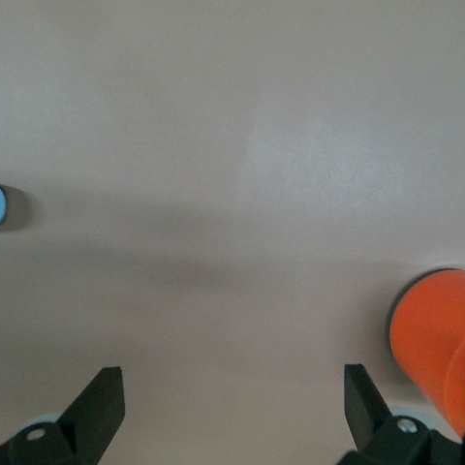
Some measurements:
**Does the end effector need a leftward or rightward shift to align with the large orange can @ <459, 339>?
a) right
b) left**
a) right

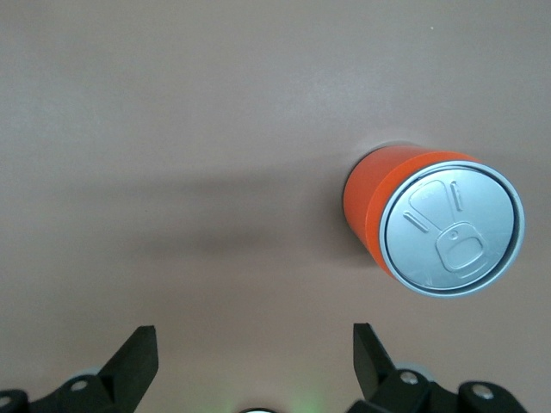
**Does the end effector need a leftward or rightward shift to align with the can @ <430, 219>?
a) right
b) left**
a) right

